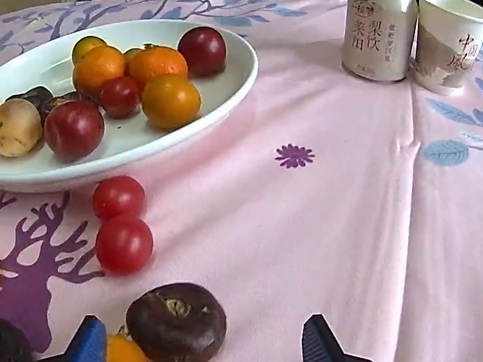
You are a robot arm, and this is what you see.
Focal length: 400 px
Query: What's the camera's distance to the dark red tomato at (123, 247)?
Options: 18.5 centimetres | 5.0 centimetres | 9.6 centimetres
Result: 18.5 centimetres
Query: Jaw opening for the dark red tomato at (123, 247)?
Options: 6.0 centimetres | 12.4 centimetres | 1.4 centimetres | 2.9 centimetres
Result: 2.9 centimetres
Query: Any idea how far the can at (382, 4) is from the paper cup at (453, 25)?
Options: 6.2 centimetres | 3.2 centimetres | 1.7 centimetres
Result: 6.2 centimetres
